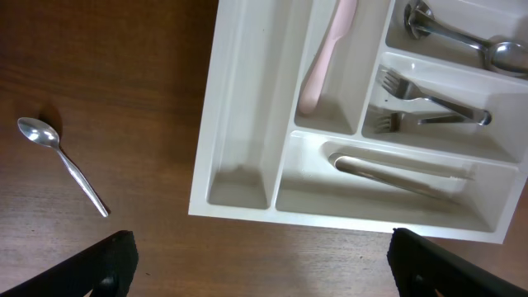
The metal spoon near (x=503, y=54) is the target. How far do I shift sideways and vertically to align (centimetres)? right 30.8, up 3.1
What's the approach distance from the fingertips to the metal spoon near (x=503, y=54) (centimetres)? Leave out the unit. 29.1
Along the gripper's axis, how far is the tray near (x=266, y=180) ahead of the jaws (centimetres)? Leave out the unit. 20.9
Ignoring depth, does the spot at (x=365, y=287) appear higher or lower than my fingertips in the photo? Lower.
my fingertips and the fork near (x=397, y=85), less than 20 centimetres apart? No.
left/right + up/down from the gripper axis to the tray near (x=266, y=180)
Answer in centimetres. right 0.3, down 10.8
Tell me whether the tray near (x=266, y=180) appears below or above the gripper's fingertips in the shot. Above.
